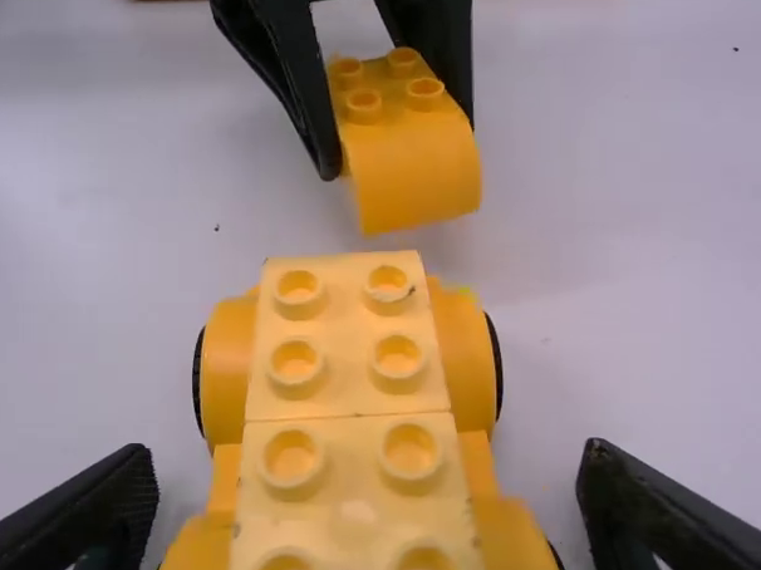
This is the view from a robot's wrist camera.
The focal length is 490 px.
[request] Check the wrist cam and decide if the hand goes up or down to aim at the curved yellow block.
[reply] Up.
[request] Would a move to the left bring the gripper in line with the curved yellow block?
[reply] No.
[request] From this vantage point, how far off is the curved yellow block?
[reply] Roughly 11.9 centimetres.
